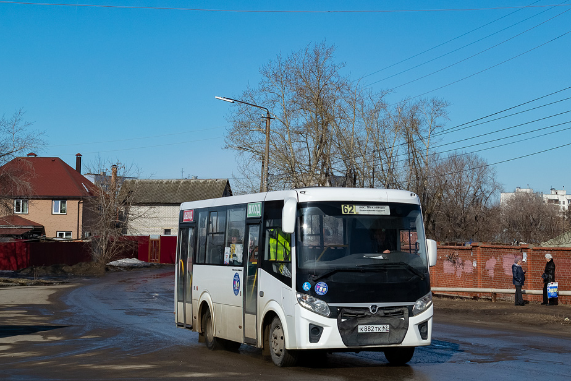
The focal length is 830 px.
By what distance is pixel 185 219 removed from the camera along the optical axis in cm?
1798

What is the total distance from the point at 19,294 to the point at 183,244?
70.0 ft

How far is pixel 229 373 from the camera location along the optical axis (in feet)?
41.0

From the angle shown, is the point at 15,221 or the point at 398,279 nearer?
the point at 398,279

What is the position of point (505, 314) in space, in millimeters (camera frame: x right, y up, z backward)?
(6388, -3597, -23787)

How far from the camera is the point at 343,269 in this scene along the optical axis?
12486 millimetres

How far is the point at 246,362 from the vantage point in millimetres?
14069

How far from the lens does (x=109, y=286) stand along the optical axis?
141 ft

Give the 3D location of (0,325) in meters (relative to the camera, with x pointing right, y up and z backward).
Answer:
(-7.38, -3.48, -22.22)

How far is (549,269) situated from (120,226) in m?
50.6

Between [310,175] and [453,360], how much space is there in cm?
3505

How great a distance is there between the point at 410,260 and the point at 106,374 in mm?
4892

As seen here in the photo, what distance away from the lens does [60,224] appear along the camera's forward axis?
80.1 meters

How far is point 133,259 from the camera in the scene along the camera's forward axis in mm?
68797

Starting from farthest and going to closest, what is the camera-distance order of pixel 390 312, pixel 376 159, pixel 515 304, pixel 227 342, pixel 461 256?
pixel 376 159 → pixel 461 256 → pixel 515 304 → pixel 227 342 → pixel 390 312

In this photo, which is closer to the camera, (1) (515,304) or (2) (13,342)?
(2) (13,342)

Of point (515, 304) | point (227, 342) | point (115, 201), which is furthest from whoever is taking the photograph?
point (115, 201)

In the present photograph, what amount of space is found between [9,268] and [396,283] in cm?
4922

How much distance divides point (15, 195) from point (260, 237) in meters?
31.2

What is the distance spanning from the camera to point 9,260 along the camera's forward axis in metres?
57.3

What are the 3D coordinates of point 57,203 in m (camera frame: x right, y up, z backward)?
(-21.49, -1.21, -79.91)

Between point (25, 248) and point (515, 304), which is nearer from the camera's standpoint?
point (515, 304)

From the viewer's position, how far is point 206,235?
656 inches
